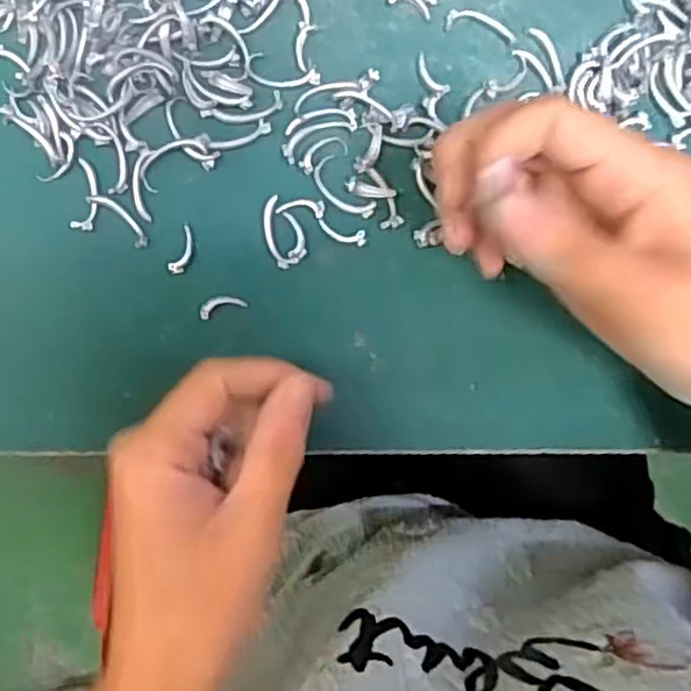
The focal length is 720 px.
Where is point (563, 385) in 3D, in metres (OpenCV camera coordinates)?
(0.086, 0.014, 0.337)

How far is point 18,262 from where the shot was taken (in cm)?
27.9

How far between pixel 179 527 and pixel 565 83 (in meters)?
0.237

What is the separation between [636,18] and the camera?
0.321 metres

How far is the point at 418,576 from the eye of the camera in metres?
0.315

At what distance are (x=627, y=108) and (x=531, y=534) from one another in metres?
0.204

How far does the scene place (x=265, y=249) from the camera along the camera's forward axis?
300 mm

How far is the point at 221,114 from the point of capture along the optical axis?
0.287m

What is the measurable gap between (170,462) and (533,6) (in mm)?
238

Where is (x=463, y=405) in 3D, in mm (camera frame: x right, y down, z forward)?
(45, 23, 329)

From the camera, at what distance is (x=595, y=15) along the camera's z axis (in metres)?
0.319

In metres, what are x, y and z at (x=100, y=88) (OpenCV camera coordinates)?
(-0.100, -0.105, 0.273)

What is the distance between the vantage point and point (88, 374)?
0.290 metres

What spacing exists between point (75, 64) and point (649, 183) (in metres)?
0.208

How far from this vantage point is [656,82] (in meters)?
0.328

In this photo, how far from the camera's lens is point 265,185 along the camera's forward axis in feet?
0.972

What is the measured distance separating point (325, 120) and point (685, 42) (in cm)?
14.9
